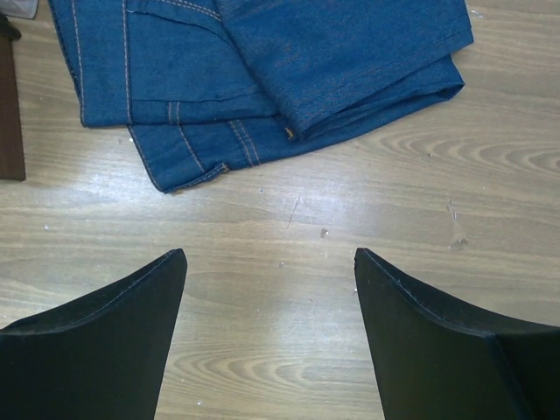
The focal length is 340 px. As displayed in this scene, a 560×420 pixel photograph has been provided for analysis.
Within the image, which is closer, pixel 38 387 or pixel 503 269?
pixel 38 387

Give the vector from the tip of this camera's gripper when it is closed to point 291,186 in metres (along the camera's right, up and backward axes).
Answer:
(0.014, 0.042, -0.157)

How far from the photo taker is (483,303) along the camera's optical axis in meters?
0.316

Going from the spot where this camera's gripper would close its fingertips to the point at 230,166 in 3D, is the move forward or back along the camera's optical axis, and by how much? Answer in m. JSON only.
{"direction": "forward", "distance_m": 0.140}

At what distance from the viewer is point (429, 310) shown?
81 millimetres

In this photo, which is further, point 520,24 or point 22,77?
point 520,24

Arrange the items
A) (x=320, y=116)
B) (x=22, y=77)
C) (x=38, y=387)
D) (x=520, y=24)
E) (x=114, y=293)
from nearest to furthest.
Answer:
(x=38, y=387) < (x=114, y=293) < (x=320, y=116) < (x=22, y=77) < (x=520, y=24)

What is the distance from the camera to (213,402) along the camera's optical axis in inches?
11.74

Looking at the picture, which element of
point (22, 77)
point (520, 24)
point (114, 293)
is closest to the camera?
point (114, 293)

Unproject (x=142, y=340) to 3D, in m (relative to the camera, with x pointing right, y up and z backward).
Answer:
(-0.043, -0.039, -0.104)

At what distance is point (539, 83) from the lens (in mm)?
323

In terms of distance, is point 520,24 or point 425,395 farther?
point 520,24

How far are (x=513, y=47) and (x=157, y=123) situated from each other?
1.105 feet

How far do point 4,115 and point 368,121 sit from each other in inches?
11.77

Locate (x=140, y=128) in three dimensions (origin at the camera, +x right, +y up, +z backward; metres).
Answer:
(-0.122, 0.072, -0.293)

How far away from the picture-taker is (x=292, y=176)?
306 millimetres

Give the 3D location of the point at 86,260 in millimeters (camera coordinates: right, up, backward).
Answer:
(-169, -42, -293)

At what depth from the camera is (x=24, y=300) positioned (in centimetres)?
28.9

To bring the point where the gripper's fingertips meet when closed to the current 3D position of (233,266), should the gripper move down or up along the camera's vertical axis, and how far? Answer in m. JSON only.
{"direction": "down", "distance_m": 0.028}

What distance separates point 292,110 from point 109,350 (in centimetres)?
21.8

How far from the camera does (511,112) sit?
32.1 centimetres

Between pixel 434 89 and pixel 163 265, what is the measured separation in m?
0.255

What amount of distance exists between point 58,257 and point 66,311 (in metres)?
0.250

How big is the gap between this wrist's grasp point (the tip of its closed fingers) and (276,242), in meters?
0.156

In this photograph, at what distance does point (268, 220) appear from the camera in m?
0.304

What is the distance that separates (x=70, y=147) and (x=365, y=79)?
25.4 centimetres

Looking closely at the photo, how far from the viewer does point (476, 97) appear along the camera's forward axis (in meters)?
0.319
